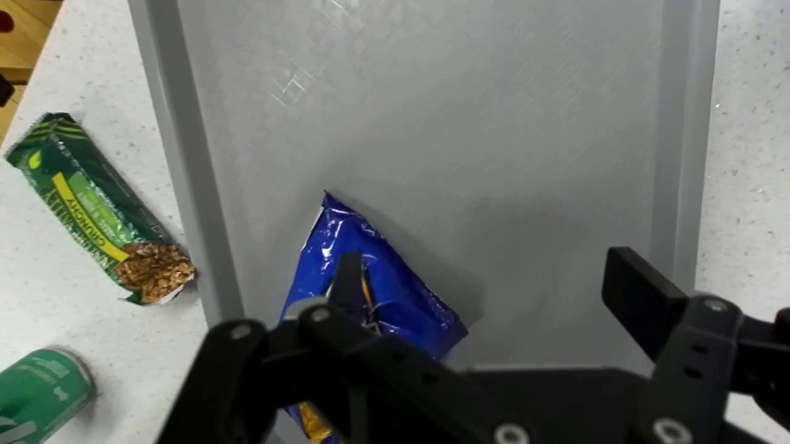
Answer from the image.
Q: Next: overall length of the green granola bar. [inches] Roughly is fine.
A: Measured along its longest side, the green granola bar is about 5 inches.
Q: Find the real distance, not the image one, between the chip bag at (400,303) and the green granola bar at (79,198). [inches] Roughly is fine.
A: The Euclidean distance from the chip bag to the green granola bar measures 8 inches.
